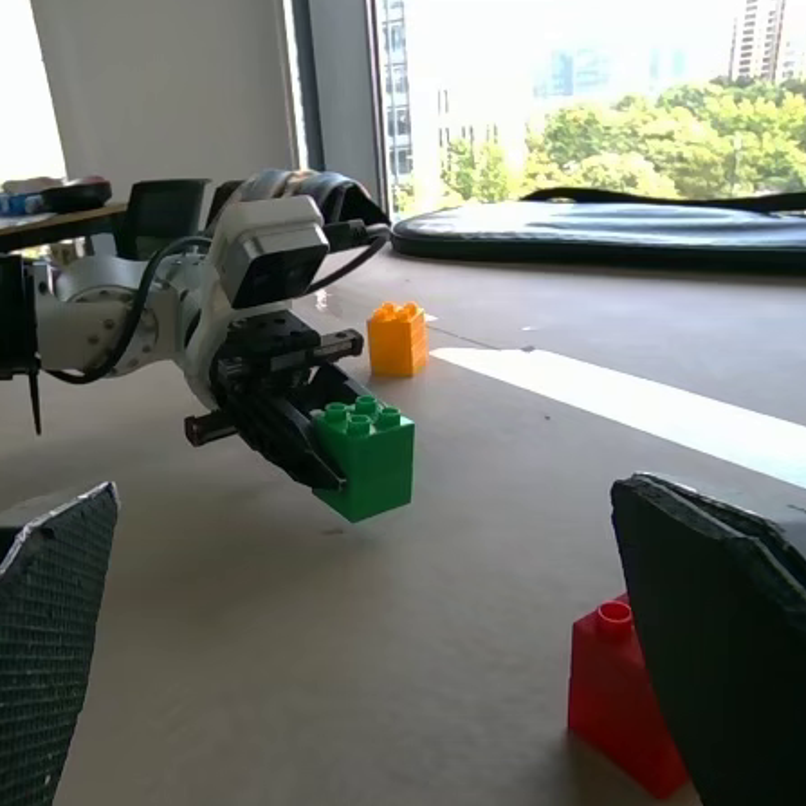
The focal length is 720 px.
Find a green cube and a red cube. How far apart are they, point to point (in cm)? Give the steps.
Green cube: at (368, 437), depth ~ 29.0 cm
Red cube: at (604, 677), depth ~ 17.9 cm
Offset across the image ~ 7.7 cm
Depth offset = 29.0 - 17.9 = 11.1 cm
Straight-line distance = sqrt(offset across the image**2 + depth offset**2) = sqrt(7.7**2 + 11.1**2) = 13.5 cm
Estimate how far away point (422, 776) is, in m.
0.194
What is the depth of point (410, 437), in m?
0.298
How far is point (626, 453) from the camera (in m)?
0.335
